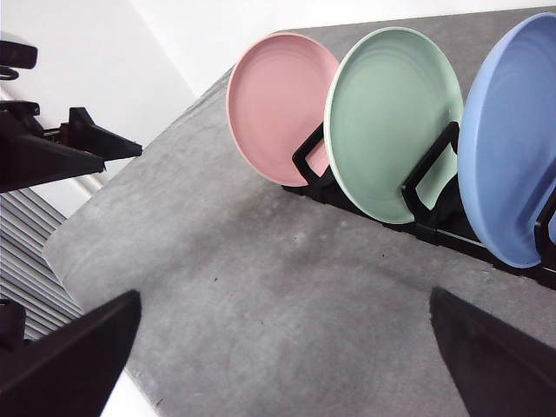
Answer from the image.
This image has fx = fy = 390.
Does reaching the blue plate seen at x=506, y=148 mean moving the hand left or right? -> right
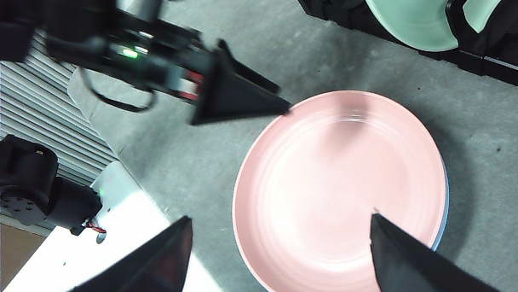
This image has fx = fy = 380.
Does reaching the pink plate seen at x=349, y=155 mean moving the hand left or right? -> right
